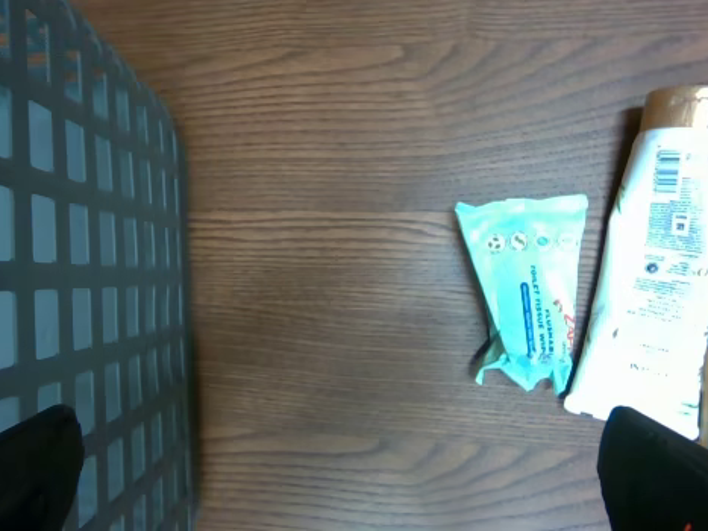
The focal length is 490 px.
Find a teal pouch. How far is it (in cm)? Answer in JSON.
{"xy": [520, 232], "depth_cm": 31.5}
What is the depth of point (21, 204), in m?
0.18
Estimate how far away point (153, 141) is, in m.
0.31
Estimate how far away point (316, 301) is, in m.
0.36
